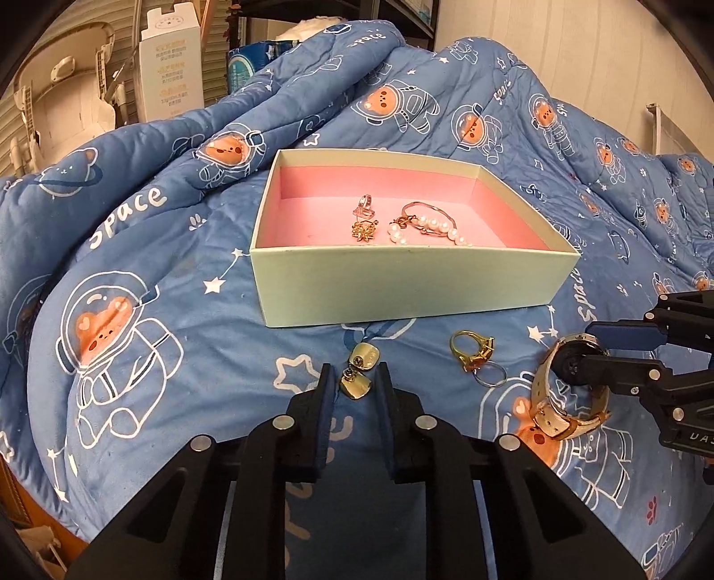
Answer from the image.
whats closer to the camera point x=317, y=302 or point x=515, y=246 Point x=317, y=302.
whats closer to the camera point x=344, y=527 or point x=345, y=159 Point x=344, y=527.
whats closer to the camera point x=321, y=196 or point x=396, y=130 Point x=321, y=196.
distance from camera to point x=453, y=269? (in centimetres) 12.6 cm.
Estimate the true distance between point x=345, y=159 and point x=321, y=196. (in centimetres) 4.1 cm.
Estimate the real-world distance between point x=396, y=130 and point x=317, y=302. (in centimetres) 28.4 cm.
